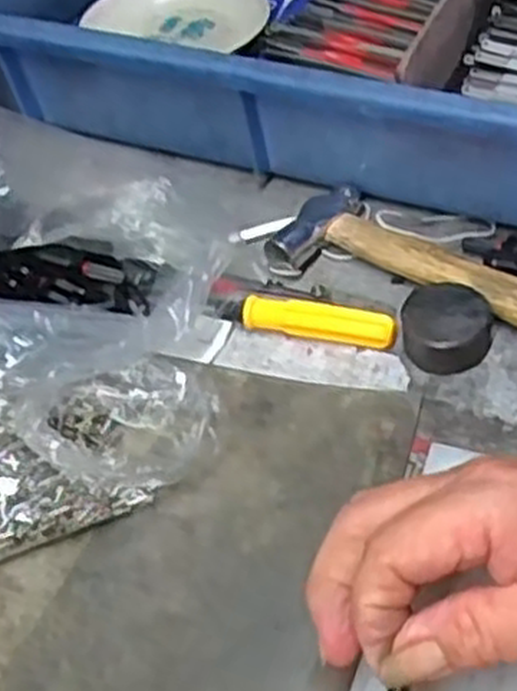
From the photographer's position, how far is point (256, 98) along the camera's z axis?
0.443 m

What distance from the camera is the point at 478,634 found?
10.18 inches

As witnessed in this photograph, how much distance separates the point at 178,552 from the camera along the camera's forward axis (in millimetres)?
358

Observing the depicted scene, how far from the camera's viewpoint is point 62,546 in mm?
366

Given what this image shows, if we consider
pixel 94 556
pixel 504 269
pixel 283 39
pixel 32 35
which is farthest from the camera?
pixel 283 39

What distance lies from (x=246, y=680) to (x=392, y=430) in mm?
111

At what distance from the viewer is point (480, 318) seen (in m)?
0.386

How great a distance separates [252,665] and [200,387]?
0.121 metres

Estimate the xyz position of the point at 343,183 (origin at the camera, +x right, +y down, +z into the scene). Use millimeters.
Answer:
(45, -85, 471)

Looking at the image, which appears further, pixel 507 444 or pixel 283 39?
pixel 283 39

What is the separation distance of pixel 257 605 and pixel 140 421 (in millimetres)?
98

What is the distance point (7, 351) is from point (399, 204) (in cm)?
21.1

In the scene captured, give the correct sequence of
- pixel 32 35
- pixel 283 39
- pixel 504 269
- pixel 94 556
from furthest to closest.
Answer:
pixel 283 39, pixel 32 35, pixel 504 269, pixel 94 556

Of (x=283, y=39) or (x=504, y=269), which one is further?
(x=283, y=39)

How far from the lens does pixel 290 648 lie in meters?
0.324

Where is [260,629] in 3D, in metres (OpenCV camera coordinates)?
(0.002, 0.098, 0.331)

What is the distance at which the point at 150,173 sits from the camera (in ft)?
1.754

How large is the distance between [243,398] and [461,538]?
161 mm

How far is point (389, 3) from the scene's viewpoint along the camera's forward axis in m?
0.562

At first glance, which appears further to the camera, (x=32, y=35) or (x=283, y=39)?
(x=283, y=39)

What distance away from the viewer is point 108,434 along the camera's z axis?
1.300ft

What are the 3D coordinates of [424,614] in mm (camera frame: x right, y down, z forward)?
(49, 77, 267)

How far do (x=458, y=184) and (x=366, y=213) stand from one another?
0.057 metres
